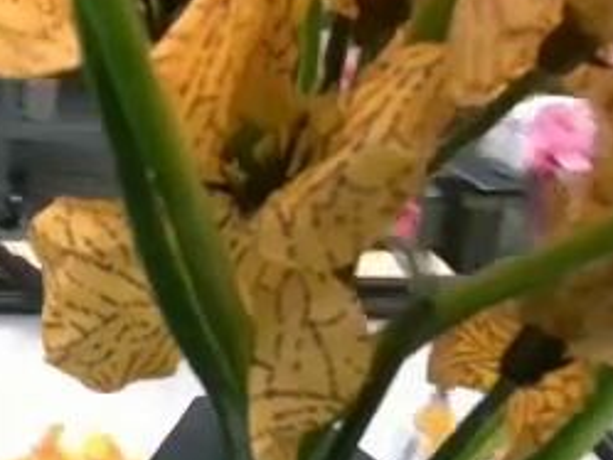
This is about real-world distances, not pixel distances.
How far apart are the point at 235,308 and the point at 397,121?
0.90 inches

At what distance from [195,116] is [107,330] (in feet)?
0.084

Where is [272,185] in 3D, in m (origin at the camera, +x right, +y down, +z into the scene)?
(-0.004, -0.004, 0.082)

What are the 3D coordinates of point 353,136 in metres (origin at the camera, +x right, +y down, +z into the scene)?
(0.004, -0.009, 0.078)

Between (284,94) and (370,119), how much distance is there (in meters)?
0.011

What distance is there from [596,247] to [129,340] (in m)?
0.047

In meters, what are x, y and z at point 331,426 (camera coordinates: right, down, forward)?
(0.002, 0.019, 0.077)

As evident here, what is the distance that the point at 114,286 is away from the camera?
8.4 centimetres

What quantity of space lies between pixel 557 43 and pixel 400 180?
0.066 ft

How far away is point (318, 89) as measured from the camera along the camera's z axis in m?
0.084

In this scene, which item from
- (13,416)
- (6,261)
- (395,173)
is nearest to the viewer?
(395,173)

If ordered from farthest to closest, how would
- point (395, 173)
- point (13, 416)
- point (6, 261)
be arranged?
1. point (6, 261)
2. point (13, 416)
3. point (395, 173)

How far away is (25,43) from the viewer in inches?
3.50

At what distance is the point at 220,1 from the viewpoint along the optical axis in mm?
79

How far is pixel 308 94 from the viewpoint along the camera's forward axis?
8.3cm

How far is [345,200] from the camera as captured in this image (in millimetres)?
75

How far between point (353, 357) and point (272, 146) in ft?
0.077

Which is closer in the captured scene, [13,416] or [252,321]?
[252,321]

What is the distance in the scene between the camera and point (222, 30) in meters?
0.079

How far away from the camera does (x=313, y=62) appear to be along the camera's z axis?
8.4cm

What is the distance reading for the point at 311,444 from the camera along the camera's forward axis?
0.078 m

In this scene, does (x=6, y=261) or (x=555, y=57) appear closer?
(x=555, y=57)

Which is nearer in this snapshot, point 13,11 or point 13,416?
point 13,11
